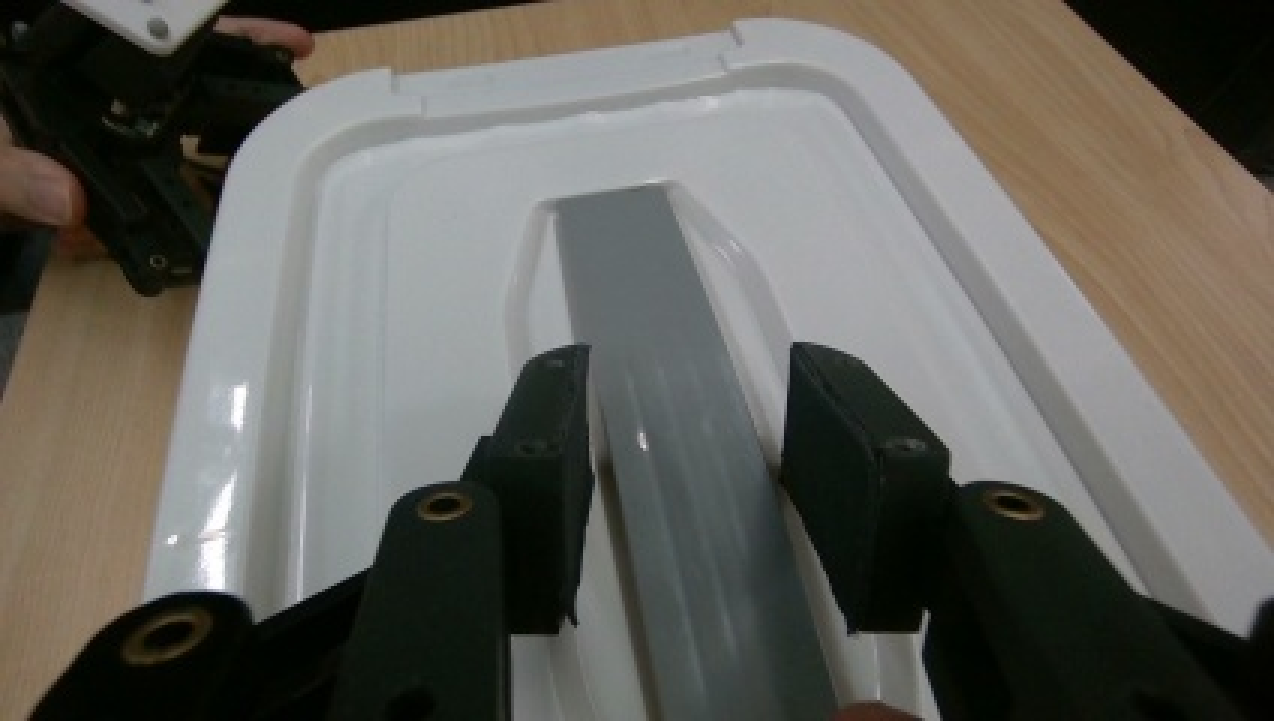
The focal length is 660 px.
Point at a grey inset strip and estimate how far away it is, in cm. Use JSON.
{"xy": [728, 623], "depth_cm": 8.7}
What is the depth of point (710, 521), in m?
0.096
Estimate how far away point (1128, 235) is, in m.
0.313
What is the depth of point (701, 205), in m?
0.165
